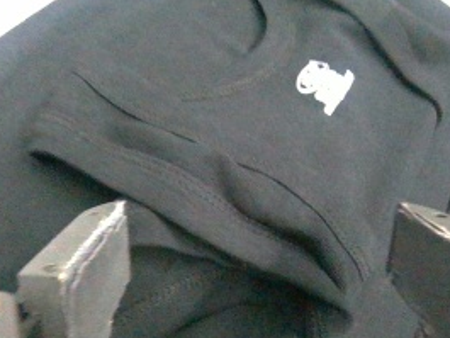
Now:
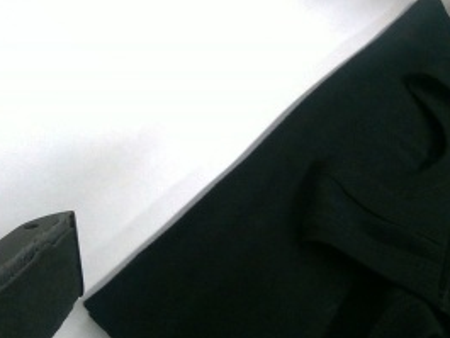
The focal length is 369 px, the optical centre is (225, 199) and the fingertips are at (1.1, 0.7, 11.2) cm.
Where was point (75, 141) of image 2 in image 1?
out of view
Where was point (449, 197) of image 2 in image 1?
[251, 95]
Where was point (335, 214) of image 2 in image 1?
[64, 116]
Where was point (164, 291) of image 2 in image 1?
out of view
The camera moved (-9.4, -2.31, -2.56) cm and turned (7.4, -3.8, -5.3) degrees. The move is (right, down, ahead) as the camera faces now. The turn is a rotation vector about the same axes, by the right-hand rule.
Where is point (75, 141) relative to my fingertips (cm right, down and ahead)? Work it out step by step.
In image 1: out of view, so can't triangulate
Depth by eye ~ 16.4 cm
Right of the camera = (x - centre x) * depth / focal length = (75 - 225) * 16.4 / 369 = -6.7 cm
Down from the camera = (y - centre y) * depth / focal length = (141 - 199) * 16.4 / 369 = -2.6 cm
Offset = (right, down, depth) - fingertips = (-6.7, -2.6, 16.4) - (1.1, 0.7, 11.2) = (-7.8, -3.3, 5.2) cm
Would the fingertips close on that exact spot? no
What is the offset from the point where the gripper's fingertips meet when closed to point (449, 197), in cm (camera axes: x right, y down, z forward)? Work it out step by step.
In image 1: (251, 95)
Lens distortion: small
Corrected for the turn = (251, 95) rotated by (-7.4, 3.8, 5.3) degrees = (282, 148)
Disparity in x = 282 - 449 = -167 px
Pixels from centre = 282 - 225 = 57 px
Depth = (focal length * move right - pixels from centre * move ahead) / disparity = (369 * (-9.4) - 57 * (-2.56)) / (-167) = (-3468.6 - (-145.92)) / (-167) = -3322.68 / (-167) = 19.9 cm
Right of the camera = (x - centre x) * depth / focal length = (449 - 225) * 19.9 / 369 = 12.1 cm
Down from the camera = (y - centre y) * depth / focal length = (197 - 199) * 19.9 / 369 = -0.1 cm
Offset = (right, down, depth) - fingertips = (12.1, -0.1, 19.9) - (1.1, 0.7, 11.2) = (11.0, -0.8, 8.7) cm
Would the fingertips close on that exact spot? no
